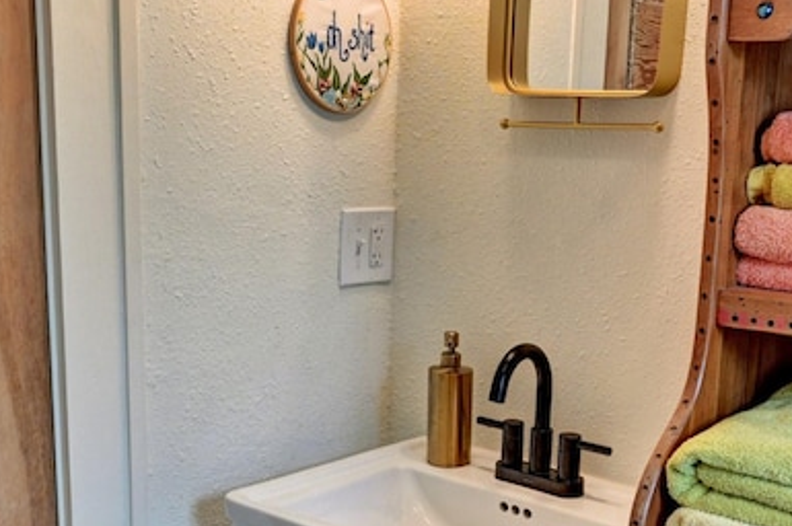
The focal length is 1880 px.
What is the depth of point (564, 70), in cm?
251.2
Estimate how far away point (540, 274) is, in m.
2.634
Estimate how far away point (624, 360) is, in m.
2.562
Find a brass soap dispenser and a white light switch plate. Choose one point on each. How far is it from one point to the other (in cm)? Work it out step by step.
Brass soap dispenser: pixel (449, 407), depth: about 265.3 cm
White light switch plate: pixel (367, 245), depth: about 275.6 cm
Offset in the image plane: about 26.6 cm
Depth offset = 275.6 - 265.3 = 10.3 cm
Straight-line distance = sqrt(offset in the image plane^2 + depth offset^2) = sqrt(26.6^2 + 10.3^2) = 28.5 cm
